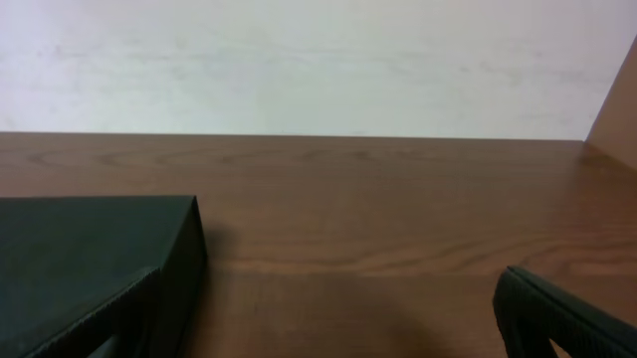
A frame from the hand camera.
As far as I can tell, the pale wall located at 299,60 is 54.5 cm from the camera.
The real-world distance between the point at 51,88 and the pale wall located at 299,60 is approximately 44.0 cm.
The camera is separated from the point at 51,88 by 56.3 cm.
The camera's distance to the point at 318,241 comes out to 36.5 cm.
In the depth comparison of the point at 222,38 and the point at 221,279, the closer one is the point at 221,279.
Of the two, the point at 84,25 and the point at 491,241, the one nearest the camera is the point at 491,241.
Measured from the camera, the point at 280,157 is 53.8 cm away.
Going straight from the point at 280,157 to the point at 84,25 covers 37.8 cm.
